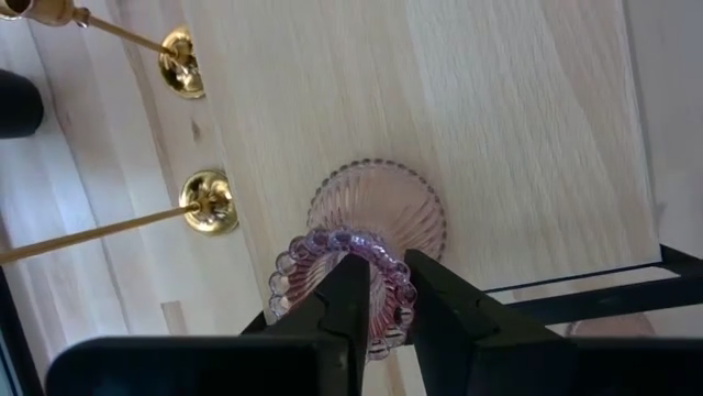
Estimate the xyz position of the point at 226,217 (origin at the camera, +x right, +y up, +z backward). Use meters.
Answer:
(-0.123, -0.015, -0.341)

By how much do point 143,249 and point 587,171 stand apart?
39.2 cm

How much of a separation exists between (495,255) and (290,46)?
0.140 metres

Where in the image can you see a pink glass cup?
(368, 238)

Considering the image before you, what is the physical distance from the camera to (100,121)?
0.355 meters

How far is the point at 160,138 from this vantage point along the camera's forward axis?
348mm

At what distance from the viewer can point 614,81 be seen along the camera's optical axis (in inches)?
6.00

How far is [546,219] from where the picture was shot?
6.46 inches

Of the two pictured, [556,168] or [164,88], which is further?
[164,88]

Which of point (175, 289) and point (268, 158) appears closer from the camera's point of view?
point (268, 158)

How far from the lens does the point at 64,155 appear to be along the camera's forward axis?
366 mm

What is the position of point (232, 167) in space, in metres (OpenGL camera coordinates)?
(-0.063, 0.017, -0.182)

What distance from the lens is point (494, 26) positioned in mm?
156

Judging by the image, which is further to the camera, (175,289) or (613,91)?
(175,289)

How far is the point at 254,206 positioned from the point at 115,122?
26.6 cm

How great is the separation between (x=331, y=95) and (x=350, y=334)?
0.435 ft

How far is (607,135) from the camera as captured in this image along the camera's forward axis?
156 millimetres

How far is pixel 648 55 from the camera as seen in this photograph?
274 mm
